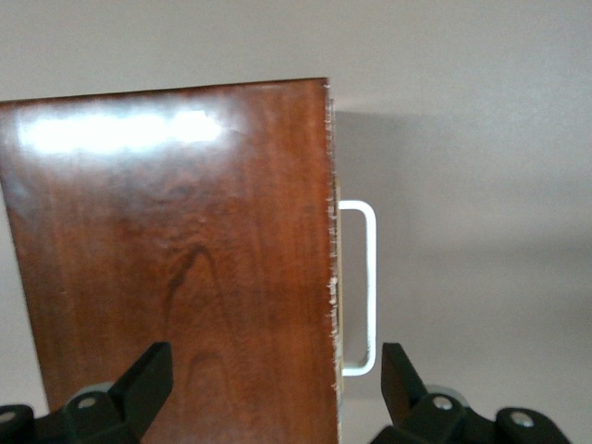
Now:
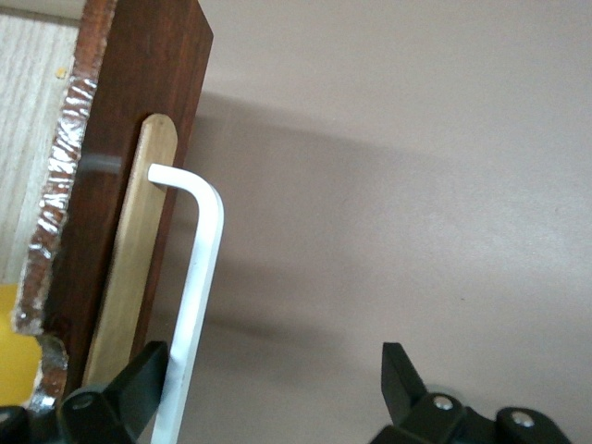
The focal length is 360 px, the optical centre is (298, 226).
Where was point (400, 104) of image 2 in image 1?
[500, 95]
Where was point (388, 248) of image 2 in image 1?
[504, 190]
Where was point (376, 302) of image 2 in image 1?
[500, 223]
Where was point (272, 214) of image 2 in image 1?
[426, 185]
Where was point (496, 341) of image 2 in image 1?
[576, 230]
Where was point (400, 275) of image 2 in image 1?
[513, 204]
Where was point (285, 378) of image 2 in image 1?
[451, 278]
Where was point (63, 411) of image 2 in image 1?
on the gripper
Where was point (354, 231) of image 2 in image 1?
[481, 184]
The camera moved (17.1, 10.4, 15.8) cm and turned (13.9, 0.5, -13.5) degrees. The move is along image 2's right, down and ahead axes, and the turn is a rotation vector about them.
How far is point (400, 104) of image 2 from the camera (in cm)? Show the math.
Same point in image 1: (500, 95)
Lens distortion: small
Without the rotation = (500, 95) rotated by (-13.9, -0.5, 13.5) degrees = (502, 234)
Shift in y = 234 − 104 = 130 px
Pixels from centre = 234 − 226 = 8 px
Depth = (focal length × move down − pixels from centre × move ahead) ÷ shift = (360 × 10.4 − 8 × 15.8) ÷ 130 = (3744 − 126.4) ÷ 130 = 3617.6 ÷ 130 = 27.8 cm
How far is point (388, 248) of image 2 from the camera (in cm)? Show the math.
Same point in image 1: (504, 190)
Lens distortion: small
Without the rotation = (504, 190) rotated by (-13.9, -0.5, 13.5) degrees = (497, 327)
Shift in x = 497 − 388 = 109 px
Pixels from centre = 497 − 298 = 199 px
Depth = (focal length × move right − pixels from centre × move ahead) ÷ shift = (360 × 17.1 − 199 × 15.8) ÷ 109 = (6156 − 3144.2) ÷ 109 = 3011.8 ÷ 109 = 27.6 cm
